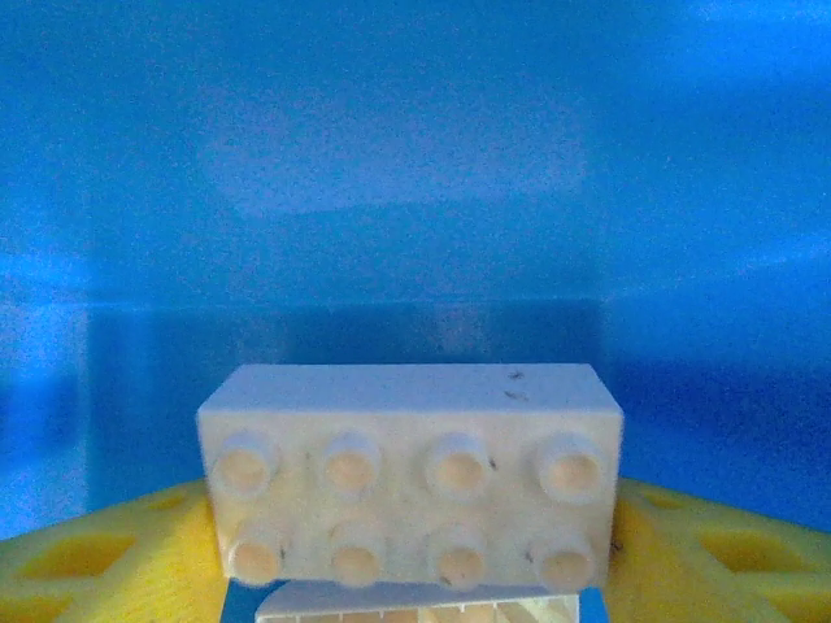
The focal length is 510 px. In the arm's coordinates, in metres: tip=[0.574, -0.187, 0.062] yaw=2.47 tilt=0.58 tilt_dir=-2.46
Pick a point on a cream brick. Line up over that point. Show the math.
Cream brick: at (409, 475)
Going straight down, the gripper lands at: (412, 506)
Error right in the picture ≈ -0.003 m
Error up in the picture ≈ 0.008 m
Picture right, in the arm's axes = (cos(yaw), sin(yaw)) = (cos(2.47), sin(2.47)) = (-0.783, 0.622)
Picture up, in the arm's axes = (-sin(yaw), cos(yaw)) = (-0.622, -0.783)
Move = error right · picture right + error up · picture up = -0.003 · (-0.783, 0.622) + 0.008 · (-0.622, -0.783) = (-0.003, -0.008) m
Goal = tip + move = (0.574, -0.187) + (-0.003, -0.008) = (0.571, -0.195) m
Length of the move = √((-0.003)² + (-0.008)²) = 0.009 m
Lined up already (within 0.02 m)? 0.009 < 0.02, so yes
